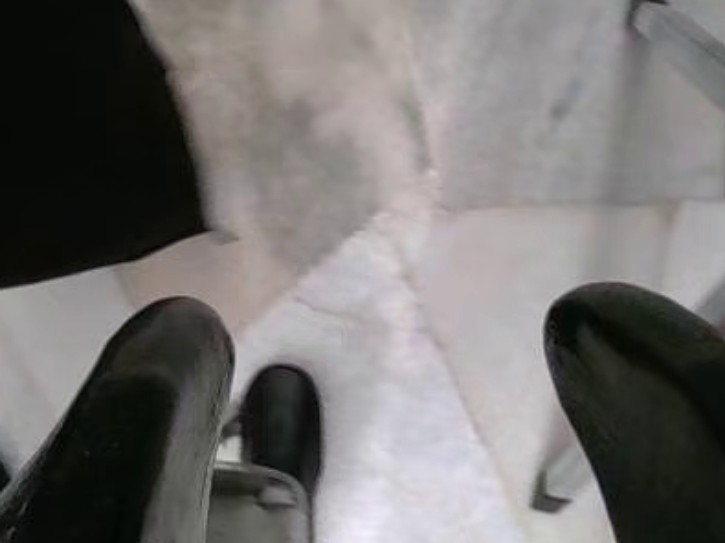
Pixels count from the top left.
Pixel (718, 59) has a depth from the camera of forty-seven centimetres.
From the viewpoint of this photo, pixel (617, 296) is ten centimetres away.
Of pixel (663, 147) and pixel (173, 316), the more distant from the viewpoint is pixel (663, 147).
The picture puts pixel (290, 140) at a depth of sixty-two centimetres.
